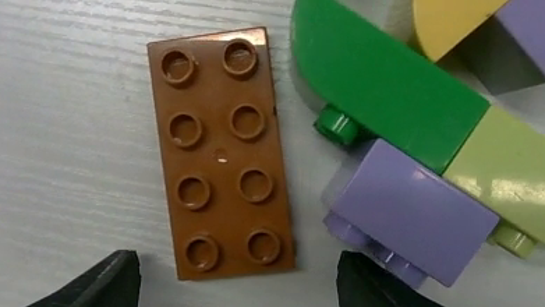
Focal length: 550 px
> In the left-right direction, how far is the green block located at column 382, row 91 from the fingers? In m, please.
right: 0.031 m
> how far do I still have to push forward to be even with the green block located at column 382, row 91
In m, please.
~0.009 m
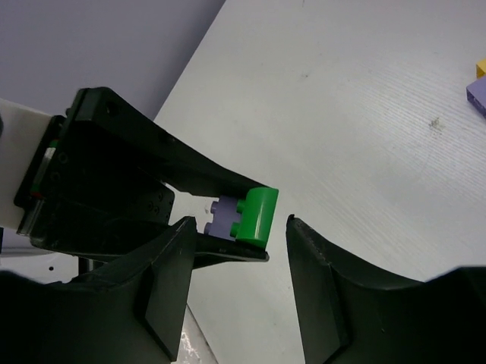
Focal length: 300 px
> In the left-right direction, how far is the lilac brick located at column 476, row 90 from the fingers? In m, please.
right: 0.227 m
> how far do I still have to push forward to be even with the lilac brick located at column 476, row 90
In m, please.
~0.173 m
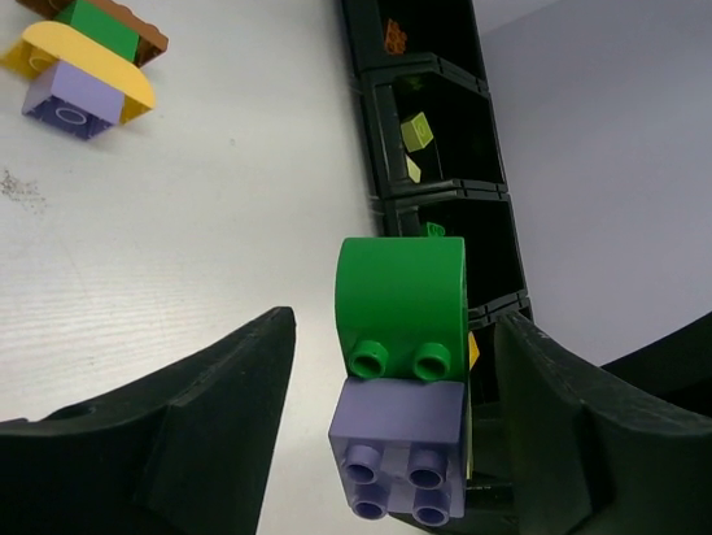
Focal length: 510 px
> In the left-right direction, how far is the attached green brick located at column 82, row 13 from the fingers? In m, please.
left: 0.157 m
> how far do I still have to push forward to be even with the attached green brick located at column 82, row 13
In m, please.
~0.168 m
